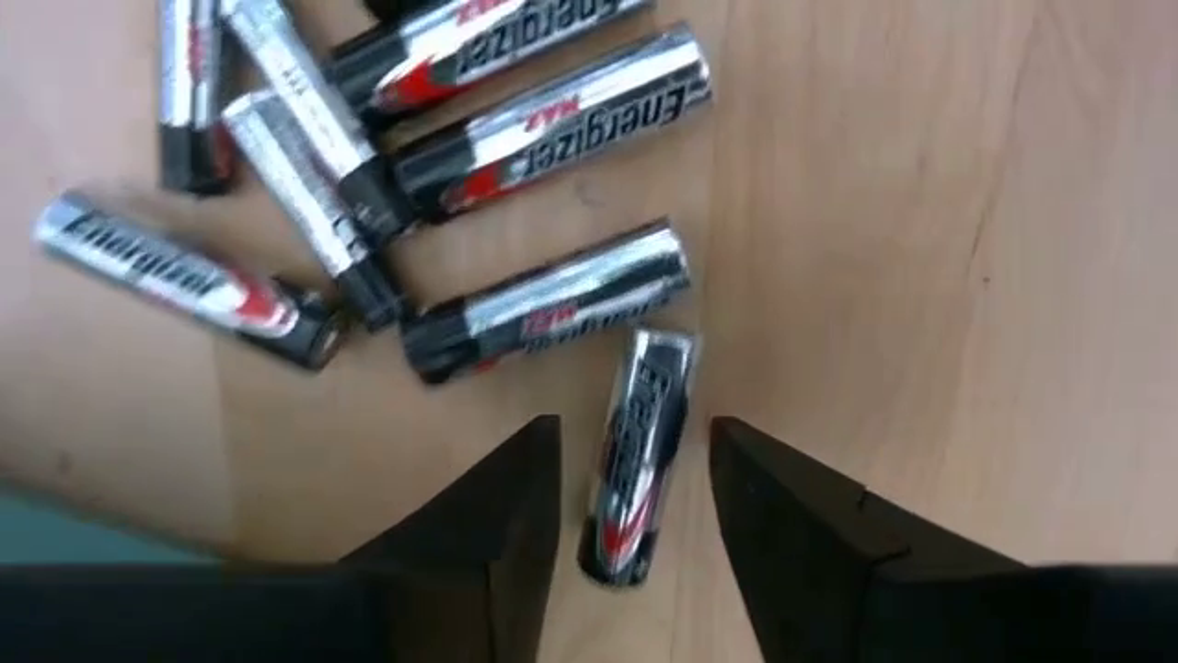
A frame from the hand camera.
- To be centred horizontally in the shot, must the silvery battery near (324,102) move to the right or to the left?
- right
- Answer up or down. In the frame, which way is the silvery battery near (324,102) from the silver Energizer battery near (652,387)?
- up
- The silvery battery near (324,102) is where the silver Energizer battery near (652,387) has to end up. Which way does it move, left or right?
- left
